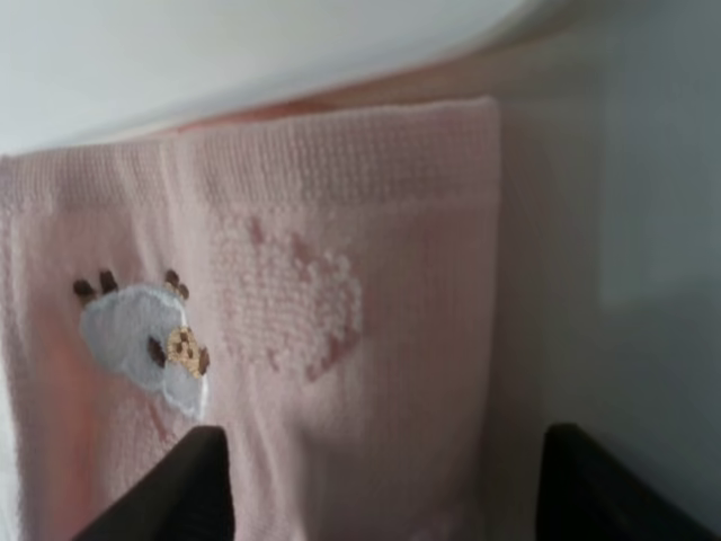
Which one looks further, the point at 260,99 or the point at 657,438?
the point at 260,99

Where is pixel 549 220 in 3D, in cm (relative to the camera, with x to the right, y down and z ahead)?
(3.2, -0.9, 12.0)

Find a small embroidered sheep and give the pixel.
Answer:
(145, 345)

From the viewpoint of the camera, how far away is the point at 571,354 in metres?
0.123

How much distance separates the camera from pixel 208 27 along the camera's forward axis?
0.551 ft

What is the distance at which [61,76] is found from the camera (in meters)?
0.221

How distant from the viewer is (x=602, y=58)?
0.108m

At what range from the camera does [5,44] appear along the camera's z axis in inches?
9.54

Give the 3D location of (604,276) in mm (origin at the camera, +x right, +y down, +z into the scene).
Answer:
(40, 1, 116)

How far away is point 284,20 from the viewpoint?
0.494 ft

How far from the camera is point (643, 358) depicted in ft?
0.376

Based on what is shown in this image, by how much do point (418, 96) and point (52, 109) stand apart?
0.151 metres

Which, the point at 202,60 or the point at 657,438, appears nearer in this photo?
the point at 657,438

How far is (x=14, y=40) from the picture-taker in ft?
0.779

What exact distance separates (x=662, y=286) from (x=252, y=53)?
0.103 m

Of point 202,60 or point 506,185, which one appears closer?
point 506,185

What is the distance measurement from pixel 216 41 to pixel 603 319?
4.38 inches
